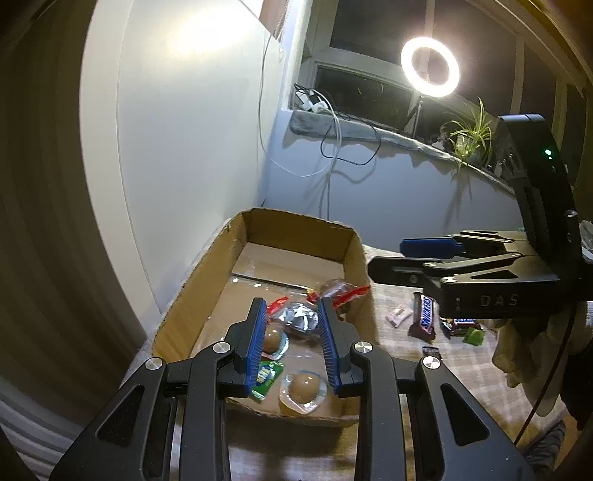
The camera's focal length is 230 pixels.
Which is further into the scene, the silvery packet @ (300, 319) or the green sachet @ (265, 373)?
the silvery packet
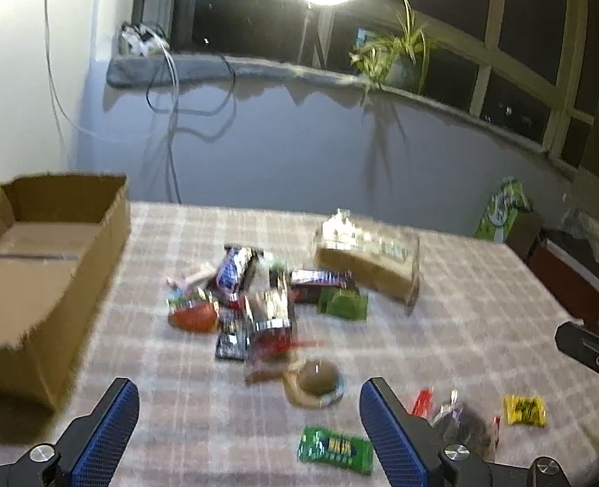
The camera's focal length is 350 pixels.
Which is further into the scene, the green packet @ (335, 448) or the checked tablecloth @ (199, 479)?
the green packet
